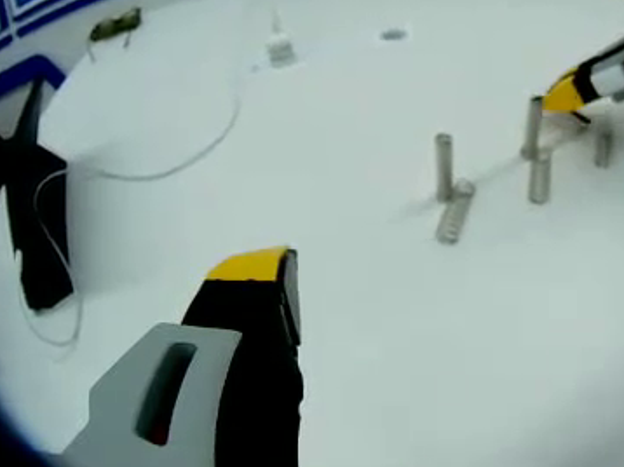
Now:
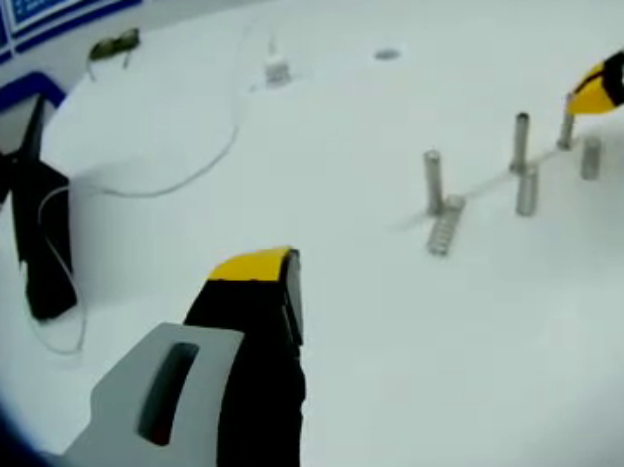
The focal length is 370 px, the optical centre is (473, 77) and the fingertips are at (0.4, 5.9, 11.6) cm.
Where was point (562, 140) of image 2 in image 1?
[575, 125]
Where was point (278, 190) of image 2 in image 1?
[280, 174]
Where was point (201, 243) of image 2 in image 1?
[201, 229]
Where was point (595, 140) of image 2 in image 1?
[607, 126]
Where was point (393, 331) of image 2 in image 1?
[398, 323]
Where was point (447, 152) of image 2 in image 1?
[458, 135]
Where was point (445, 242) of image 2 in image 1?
[455, 230]
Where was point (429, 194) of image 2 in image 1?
[439, 178]
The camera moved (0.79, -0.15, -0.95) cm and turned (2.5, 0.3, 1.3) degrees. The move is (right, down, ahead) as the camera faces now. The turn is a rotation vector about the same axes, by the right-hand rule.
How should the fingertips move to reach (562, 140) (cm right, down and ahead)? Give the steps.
Same point in image 1: (575, 125)
Lens distortion: too large to triangulate
Estimated depth ≈ 35.6 cm
Right of the camera ≈ 8.8 cm
Down from the camera ≈ 6.3 cm
From the fingertips = (right, down, depth) − fingertips = (8.8, 6.3, 35.6) − (0.4, 5.9, 11.6) = (8.4, 0.4, 24.0) cm
Between the fingers? no
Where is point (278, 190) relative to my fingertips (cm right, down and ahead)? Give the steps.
Same point in image 1: (280, 174)
Lens distortion: too large to triangulate
Estimated depth ≈ 29.3 cm
Right of the camera ≈ -17.9 cm
Down from the camera ≈ 10.4 cm
From the fingertips = (right, down, depth) − fingertips = (-17.9, 10.4, 29.3) − (0.4, 5.9, 11.6) = (-18.3, 4.5, 17.7) cm
Between the fingers? no
